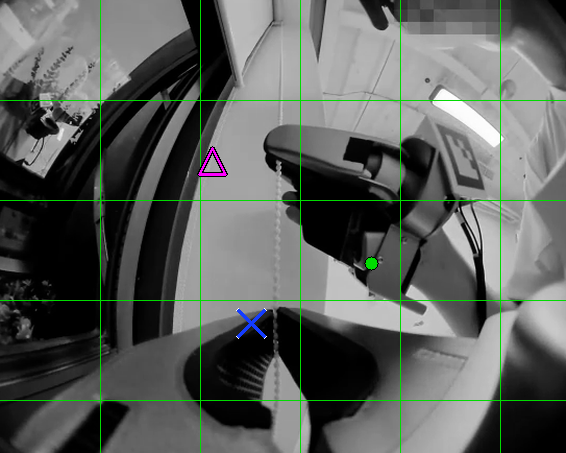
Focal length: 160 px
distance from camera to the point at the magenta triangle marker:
26.8 centimeters
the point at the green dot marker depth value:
10.2 centimeters
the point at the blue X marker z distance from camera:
8.2 centimeters
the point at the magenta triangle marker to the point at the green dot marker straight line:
29.6 centimeters
